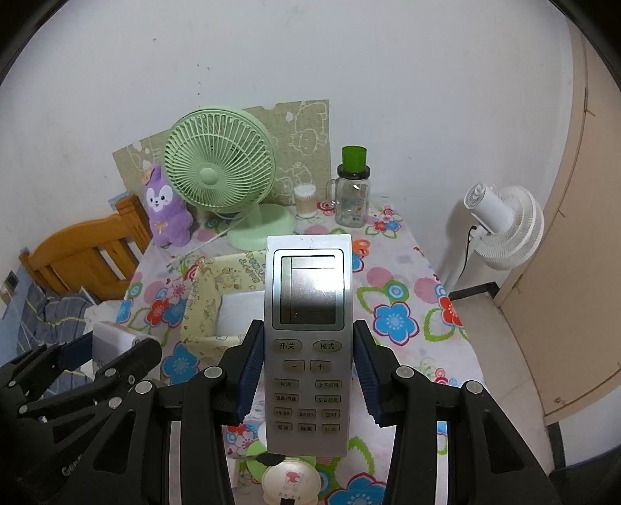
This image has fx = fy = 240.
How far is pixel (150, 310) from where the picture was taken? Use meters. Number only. 0.428
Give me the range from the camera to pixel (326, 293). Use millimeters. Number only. 114
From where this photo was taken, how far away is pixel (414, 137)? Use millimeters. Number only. 548
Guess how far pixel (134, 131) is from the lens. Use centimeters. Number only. 42.4
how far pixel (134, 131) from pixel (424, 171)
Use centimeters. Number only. 83.3
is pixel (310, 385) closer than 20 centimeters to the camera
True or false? true
